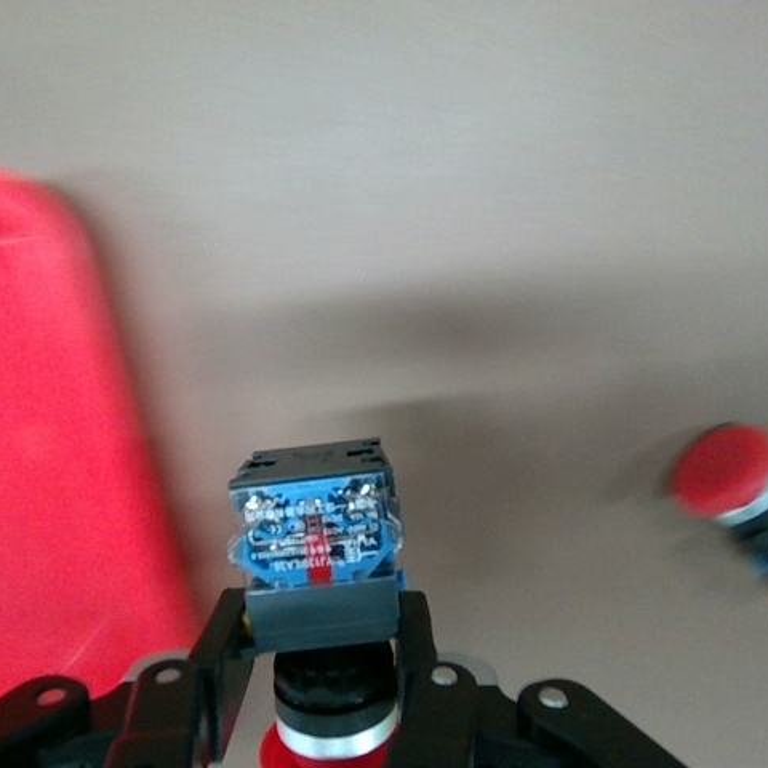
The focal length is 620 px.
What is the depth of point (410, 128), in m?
0.21
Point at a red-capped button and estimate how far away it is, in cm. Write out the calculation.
Location: (730, 464)
Edge pixels: (700, 437), (750, 501)
Size in the image = sqrt((750 - 700)^2 + (501 - 437)^2) = 81 px
Real size ≈ 2.8 cm
Distance = focal length * real size / size in the image = 620 * 2.8 / 81 = 21.4 cm
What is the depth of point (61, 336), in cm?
24.4
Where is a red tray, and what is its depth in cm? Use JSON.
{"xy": [12, 559], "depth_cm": 27.5}
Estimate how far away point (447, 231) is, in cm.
22.2
